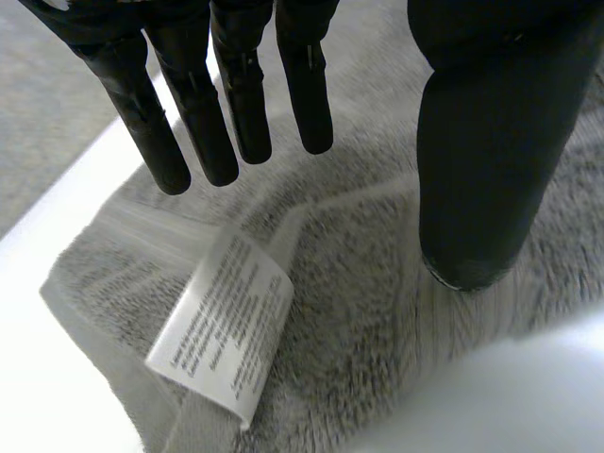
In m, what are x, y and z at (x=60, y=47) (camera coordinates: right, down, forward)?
(-0.362, -0.272, 0.548)

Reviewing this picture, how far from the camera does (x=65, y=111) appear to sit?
0.569 m

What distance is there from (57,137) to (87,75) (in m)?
0.107

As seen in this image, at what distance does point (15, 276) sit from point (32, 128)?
0.831 feet

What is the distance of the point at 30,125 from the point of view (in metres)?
0.545

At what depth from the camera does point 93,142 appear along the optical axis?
601 mm

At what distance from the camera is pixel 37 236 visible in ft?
1.524

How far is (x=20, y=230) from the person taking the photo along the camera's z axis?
0.522 metres

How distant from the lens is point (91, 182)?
1.566 feet

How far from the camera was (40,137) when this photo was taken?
0.556 meters

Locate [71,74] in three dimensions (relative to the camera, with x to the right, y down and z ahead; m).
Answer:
(-0.356, -0.239, 0.564)

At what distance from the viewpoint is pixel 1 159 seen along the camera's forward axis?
1.746ft

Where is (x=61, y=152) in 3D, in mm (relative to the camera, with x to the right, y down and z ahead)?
(-379, -122, 578)

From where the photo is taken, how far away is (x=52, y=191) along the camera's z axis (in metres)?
0.558
